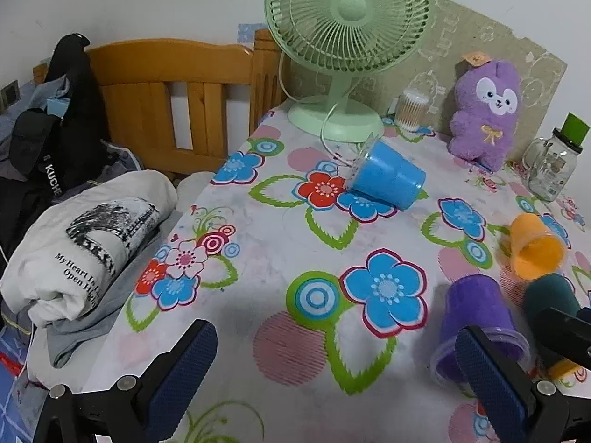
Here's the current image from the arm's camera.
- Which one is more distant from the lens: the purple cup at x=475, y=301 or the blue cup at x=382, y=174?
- The blue cup
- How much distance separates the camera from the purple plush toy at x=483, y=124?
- Approx. 44.2 centimeters
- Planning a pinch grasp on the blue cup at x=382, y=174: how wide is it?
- Approx. 8.1 centimeters
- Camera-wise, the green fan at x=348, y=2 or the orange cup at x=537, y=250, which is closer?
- The green fan
